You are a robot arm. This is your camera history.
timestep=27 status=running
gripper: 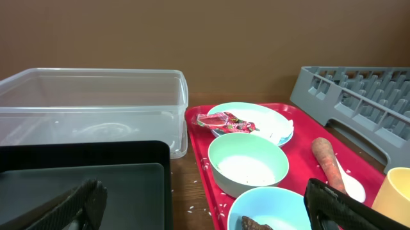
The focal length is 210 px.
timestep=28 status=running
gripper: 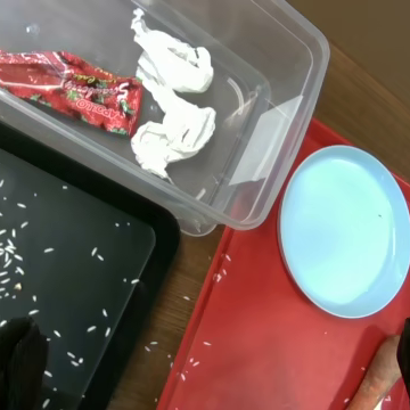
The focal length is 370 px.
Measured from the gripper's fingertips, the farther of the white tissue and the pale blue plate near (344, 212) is the pale blue plate.
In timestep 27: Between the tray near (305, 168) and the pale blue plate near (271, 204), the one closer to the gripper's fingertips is the pale blue plate.
